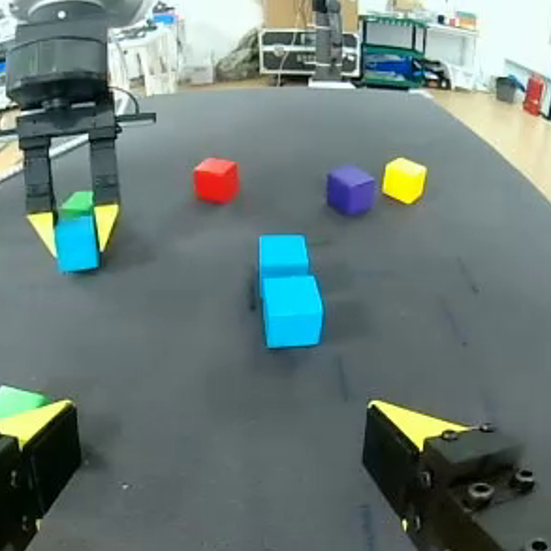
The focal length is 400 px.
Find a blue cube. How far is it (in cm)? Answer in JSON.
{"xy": [292, 309], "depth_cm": 21.1}
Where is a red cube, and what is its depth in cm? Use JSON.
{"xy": [217, 183], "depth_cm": 34.9}
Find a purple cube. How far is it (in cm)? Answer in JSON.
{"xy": [350, 187], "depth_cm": 31.8}
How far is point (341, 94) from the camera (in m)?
0.637
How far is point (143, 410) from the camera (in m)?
0.197
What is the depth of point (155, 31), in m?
2.284
